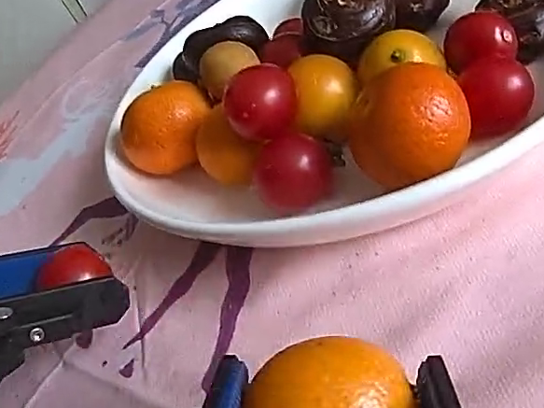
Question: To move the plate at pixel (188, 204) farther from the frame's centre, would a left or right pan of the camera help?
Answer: right

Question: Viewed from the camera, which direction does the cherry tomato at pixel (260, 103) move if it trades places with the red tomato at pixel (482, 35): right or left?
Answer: right

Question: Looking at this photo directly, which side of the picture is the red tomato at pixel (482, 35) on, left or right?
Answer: right

